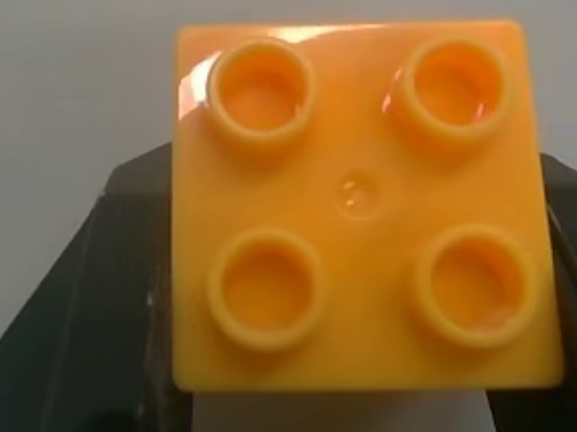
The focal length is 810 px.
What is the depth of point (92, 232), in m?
0.075
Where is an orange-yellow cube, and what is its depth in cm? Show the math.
Pixel: (364, 250)
Edge pixels: (174, 210), (544, 203)
Apparent size = √((544 − 174)² + (210 − 203)²) = 370 px
Actual size ≈ 3.4 cm
Distance from the camera = focal length × actual size / apparent size = 810 × 3.4 / 370 = 7.4 cm
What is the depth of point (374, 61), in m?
0.078
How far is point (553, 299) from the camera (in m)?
0.070
